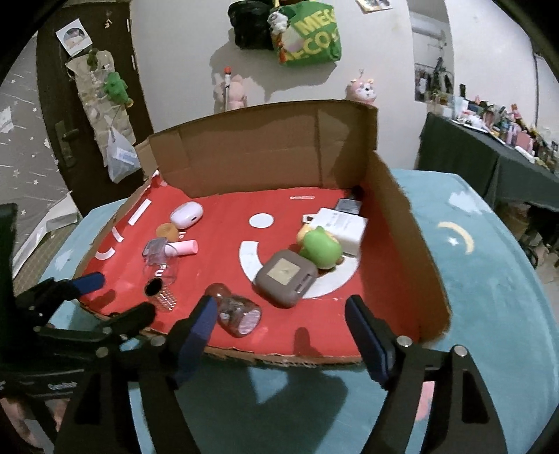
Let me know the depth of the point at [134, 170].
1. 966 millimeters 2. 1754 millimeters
1. 966 millimeters

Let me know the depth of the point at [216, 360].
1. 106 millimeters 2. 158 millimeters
2. 158 millimeters

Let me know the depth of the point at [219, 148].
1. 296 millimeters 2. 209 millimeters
1. 296 millimeters

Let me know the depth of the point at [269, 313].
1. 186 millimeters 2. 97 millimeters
1. 186 millimeters

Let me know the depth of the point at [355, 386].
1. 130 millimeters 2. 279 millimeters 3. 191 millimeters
1. 130 millimeters

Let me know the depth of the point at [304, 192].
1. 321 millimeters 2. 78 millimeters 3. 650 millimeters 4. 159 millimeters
1. 321 millimeters

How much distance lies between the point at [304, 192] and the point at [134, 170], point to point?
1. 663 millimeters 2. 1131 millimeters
2. 1131 millimeters

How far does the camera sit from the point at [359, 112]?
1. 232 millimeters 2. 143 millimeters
1. 232 millimeters

